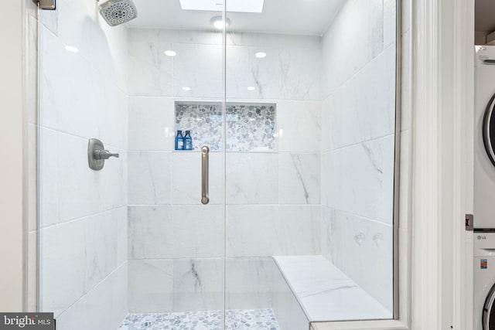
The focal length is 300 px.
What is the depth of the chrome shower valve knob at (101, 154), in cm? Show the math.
Endpoints: (96, 138), (96, 170)
Physical span ≈ 16.1 cm
Span in the image = 170 - 138 = 32 px
Depth = focal length · physical span / span in the image = 300 · 16.1 / 32 = 150.9 cm
